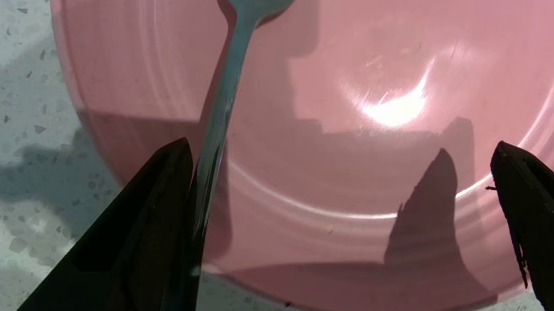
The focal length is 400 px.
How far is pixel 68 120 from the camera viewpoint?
0.132m

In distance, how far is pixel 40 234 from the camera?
0.129 m

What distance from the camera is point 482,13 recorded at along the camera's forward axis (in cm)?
13.4

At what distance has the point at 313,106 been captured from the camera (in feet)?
0.421

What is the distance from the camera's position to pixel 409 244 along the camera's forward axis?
0.123 metres

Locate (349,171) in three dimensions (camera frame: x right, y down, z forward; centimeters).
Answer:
(2.3, 0.5, 12.5)

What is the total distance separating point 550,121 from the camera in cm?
12.7

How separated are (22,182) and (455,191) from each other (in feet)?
0.457

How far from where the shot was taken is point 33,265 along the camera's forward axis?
12.8cm

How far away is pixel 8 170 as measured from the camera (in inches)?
5.10

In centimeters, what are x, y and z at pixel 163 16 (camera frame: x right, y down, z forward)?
(-3.4, -4.1, 12.1)

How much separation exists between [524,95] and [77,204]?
0.503 feet

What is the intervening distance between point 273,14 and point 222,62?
0.87 inches

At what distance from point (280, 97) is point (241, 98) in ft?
0.041

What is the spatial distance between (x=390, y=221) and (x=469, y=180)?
0.030 meters

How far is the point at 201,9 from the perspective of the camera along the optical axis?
0.409ft

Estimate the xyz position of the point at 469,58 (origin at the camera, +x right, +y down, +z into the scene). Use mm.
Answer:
(66, -33, 133)

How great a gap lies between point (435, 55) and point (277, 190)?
0.071m
